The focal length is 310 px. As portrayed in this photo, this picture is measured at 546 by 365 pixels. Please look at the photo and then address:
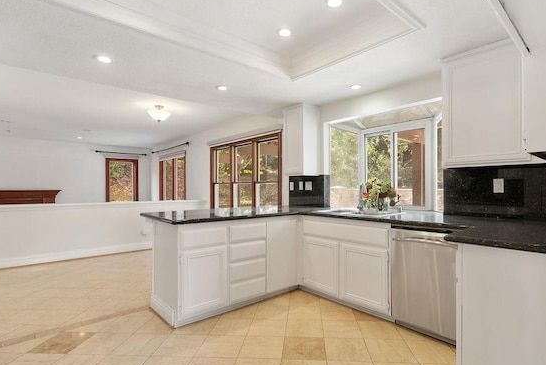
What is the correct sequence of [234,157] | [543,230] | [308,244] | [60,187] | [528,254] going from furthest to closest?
[60,187] → [234,157] → [308,244] → [543,230] → [528,254]

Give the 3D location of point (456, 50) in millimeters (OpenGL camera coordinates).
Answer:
(1383, 993, -2244)

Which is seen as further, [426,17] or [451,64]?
[451,64]

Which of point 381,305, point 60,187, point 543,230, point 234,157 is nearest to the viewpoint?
point 543,230

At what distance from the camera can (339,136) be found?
398cm

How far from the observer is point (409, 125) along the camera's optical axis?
3.37 meters

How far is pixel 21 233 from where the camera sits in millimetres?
4562

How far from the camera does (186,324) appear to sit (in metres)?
2.52

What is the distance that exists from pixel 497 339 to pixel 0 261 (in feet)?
18.4

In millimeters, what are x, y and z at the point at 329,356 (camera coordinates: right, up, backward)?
(372, -1137, -1983)

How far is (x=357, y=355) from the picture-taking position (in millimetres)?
1987

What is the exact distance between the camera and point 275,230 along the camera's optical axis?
10.1ft

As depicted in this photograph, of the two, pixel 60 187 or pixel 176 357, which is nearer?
pixel 176 357

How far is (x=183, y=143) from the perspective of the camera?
7.19 metres

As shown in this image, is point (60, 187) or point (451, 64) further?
point (60, 187)

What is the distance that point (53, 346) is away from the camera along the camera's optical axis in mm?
2220

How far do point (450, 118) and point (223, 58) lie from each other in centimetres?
186

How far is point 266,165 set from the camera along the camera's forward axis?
499cm

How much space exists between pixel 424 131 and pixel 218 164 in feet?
13.1

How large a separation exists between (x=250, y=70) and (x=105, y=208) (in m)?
3.94

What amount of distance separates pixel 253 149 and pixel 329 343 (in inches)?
139

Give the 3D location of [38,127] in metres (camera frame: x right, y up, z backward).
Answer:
(-4.56, 1.07, -6.26)

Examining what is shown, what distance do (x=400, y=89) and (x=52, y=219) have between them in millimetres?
5160
